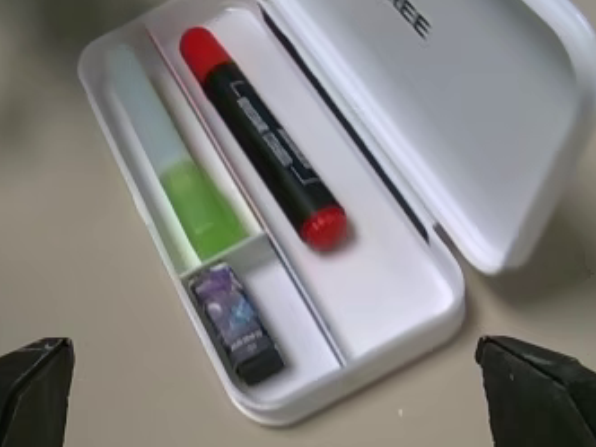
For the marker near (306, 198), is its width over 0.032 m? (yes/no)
No.
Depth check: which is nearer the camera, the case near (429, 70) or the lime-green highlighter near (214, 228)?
The case.
